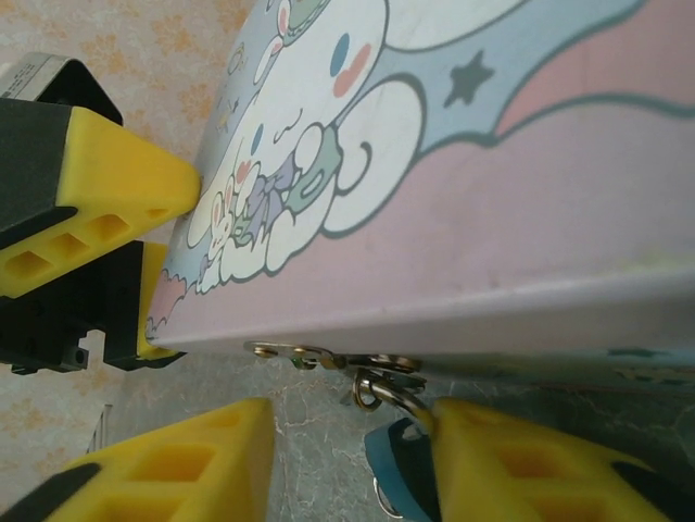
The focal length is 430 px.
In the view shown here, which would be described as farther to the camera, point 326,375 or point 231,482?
point 326,375

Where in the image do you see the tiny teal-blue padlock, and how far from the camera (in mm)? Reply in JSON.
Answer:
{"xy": [396, 470], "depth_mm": 99}

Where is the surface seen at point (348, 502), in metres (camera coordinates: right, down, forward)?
(-0.001, 0.084, 0.144)

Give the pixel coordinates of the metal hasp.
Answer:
[326,357]

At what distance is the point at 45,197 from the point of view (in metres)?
0.107

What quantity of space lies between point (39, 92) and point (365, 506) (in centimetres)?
20.4

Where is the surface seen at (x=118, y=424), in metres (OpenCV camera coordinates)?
(-0.281, 0.201, 0.506)

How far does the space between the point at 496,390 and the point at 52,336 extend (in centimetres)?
16.6

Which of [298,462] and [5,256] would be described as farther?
[298,462]

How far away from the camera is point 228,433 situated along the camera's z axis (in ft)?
0.243

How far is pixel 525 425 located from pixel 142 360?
168mm

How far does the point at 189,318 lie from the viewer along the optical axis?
99mm

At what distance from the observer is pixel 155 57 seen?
0.581 metres

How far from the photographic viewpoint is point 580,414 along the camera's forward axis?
0.301ft

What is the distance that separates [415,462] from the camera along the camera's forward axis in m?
0.103

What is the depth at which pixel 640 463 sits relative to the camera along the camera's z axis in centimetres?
6.4

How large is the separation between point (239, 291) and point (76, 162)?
70mm

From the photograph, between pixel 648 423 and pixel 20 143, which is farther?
pixel 20 143

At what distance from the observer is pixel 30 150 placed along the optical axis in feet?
0.375
